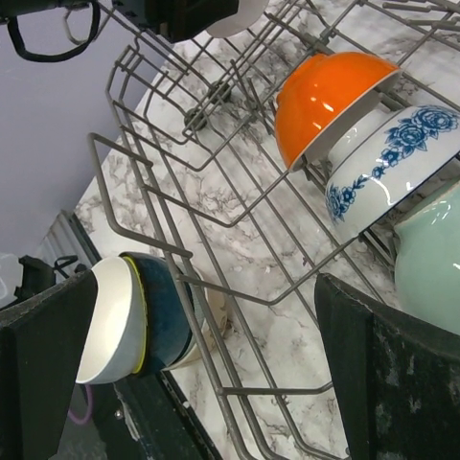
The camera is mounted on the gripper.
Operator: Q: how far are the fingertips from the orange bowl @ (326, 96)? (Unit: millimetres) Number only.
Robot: 192
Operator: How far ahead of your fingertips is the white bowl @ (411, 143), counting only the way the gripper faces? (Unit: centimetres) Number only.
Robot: 9.7
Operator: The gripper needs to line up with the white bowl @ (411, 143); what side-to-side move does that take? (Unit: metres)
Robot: right by 0.119
